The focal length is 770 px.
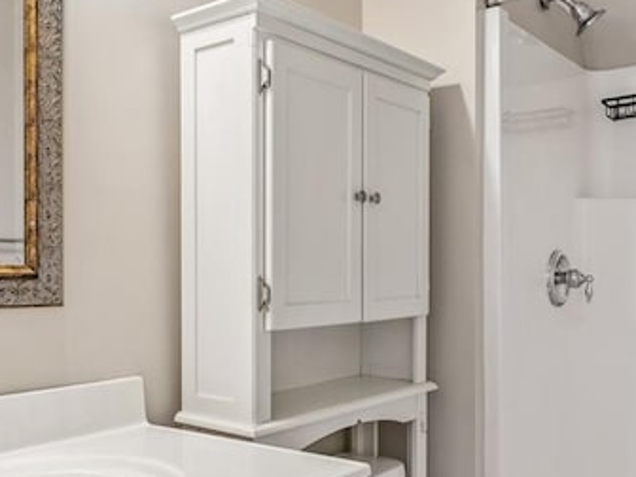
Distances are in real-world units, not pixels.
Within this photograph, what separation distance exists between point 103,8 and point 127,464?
845 millimetres

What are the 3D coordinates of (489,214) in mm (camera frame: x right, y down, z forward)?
(444, -60, 2034)

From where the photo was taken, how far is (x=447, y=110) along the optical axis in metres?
2.07

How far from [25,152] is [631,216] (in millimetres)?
2039

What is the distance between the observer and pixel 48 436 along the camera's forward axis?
1.29 meters

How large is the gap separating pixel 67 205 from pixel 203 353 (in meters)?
0.39

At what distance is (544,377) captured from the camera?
7.60 ft

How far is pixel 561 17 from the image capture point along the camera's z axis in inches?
101

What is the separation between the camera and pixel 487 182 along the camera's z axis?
6.69 ft

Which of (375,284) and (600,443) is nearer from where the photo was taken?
(375,284)

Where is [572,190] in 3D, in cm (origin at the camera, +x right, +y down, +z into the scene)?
(83, -15, 256)

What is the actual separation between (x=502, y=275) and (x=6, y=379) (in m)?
1.26

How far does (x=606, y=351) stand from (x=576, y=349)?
0.13 meters

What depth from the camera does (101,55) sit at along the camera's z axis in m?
1.46

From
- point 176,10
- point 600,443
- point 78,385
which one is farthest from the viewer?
point 600,443

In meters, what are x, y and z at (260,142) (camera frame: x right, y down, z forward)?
(-0.11, -0.18, 1.48)

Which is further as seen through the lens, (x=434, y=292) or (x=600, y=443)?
(x=600, y=443)

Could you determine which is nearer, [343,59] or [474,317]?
[343,59]

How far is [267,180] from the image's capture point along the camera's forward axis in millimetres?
1481

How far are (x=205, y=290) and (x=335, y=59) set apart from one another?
1.86ft

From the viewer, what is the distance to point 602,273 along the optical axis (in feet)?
8.58

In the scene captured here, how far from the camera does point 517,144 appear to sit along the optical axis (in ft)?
7.09

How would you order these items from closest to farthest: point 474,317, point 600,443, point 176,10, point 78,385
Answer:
1. point 78,385
2. point 176,10
3. point 474,317
4. point 600,443
